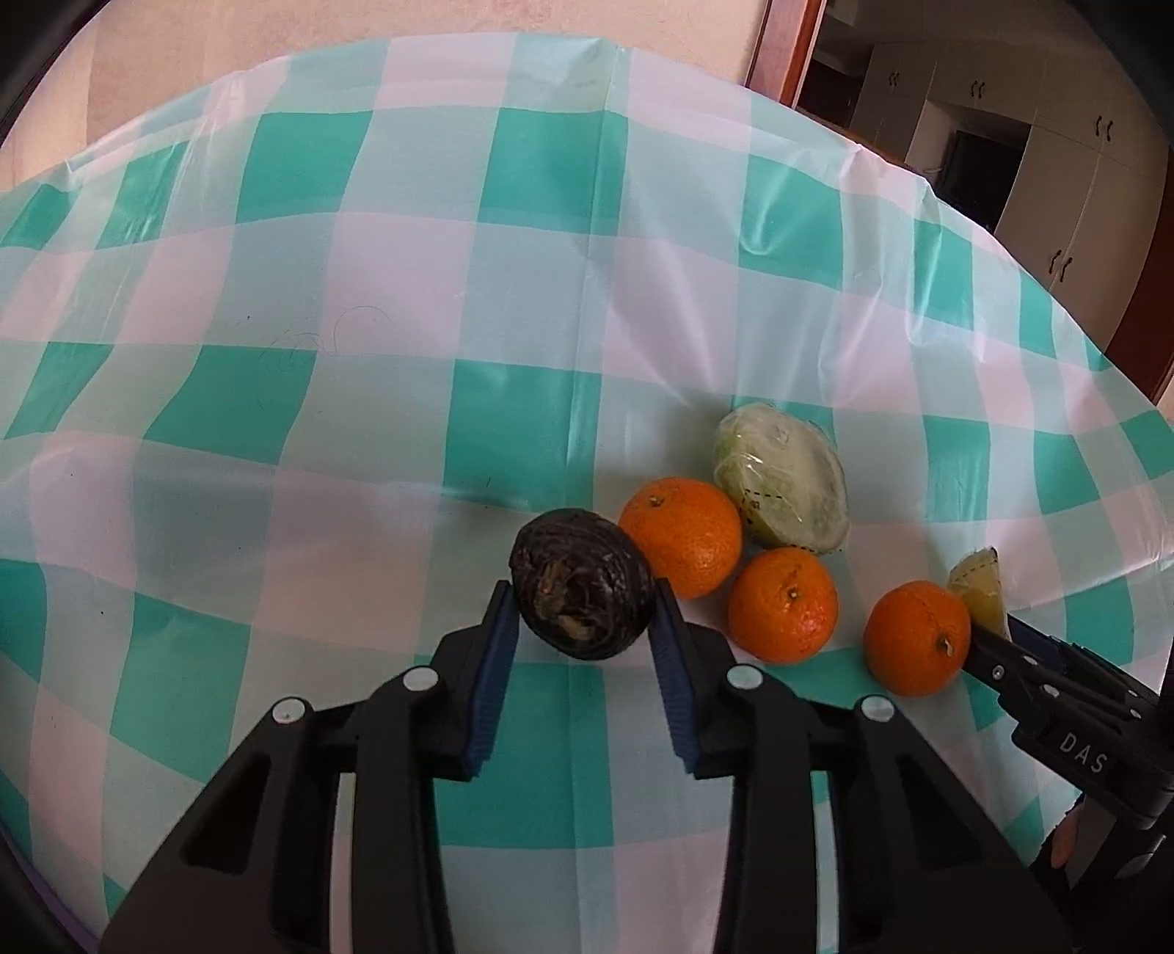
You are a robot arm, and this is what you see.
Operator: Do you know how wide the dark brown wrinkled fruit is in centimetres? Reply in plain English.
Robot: roughly 3.3 cm
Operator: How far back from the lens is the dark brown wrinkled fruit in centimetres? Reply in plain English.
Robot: Around 10.4 cm.
